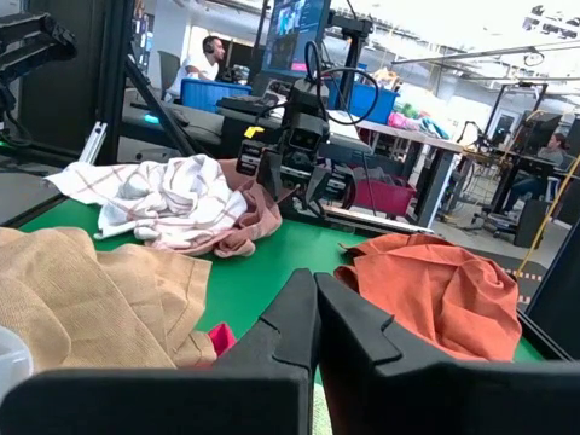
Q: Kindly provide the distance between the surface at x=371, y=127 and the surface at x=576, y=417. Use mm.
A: 2143
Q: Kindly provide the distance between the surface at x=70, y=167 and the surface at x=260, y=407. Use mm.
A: 703
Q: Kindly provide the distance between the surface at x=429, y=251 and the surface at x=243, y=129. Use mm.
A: 603
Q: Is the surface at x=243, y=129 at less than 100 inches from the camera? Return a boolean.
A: true
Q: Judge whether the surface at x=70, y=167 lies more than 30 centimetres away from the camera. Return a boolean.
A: true
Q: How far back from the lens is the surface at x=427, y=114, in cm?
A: 230.8
